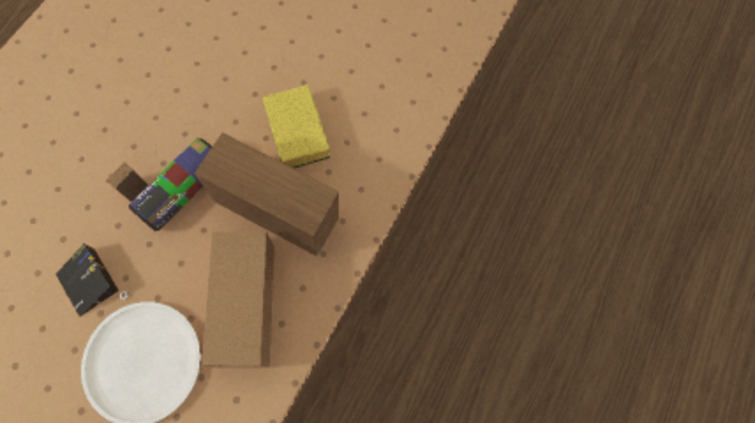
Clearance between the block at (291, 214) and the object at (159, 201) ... 1.0 cm
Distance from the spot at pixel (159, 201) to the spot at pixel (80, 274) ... 14.1 cm
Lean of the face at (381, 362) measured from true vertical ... 90°
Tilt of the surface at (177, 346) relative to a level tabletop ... 1°
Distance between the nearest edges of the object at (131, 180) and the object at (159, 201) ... 1.5 cm
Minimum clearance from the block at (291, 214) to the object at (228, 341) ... 1.6 cm
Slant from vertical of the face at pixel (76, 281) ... 61°
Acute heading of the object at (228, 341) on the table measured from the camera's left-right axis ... 89°
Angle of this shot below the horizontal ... 73°
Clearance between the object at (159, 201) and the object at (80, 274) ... 7.1 cm
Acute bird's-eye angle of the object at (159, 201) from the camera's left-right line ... 51°
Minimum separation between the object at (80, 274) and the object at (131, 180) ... 7.8 cm
